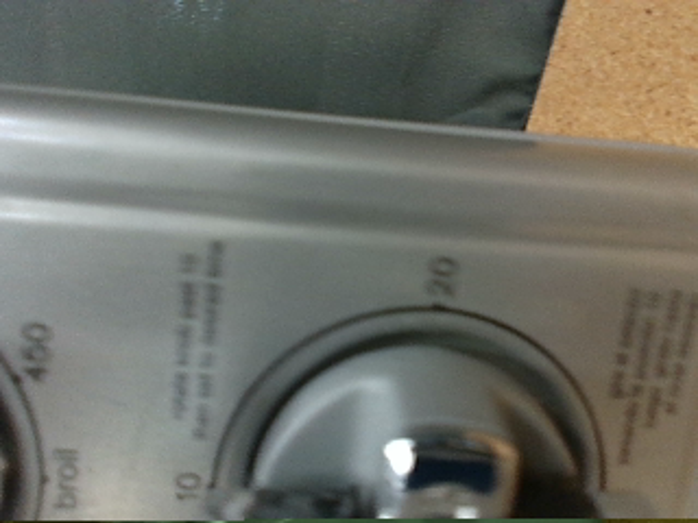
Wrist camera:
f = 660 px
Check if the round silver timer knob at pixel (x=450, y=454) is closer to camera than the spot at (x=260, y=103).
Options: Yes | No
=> Yes
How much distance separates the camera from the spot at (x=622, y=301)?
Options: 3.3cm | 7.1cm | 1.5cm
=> 7.1cm
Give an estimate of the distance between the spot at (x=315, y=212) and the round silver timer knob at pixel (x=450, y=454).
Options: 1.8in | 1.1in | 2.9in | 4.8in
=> 1.1in
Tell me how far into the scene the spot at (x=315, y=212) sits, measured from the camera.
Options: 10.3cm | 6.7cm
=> 6.7cm
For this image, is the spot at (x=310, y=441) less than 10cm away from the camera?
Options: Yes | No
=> Yes
